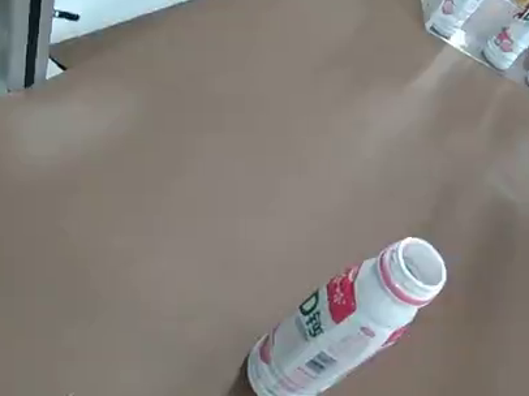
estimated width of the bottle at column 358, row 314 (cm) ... 5.5
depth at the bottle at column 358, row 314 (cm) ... 30.7
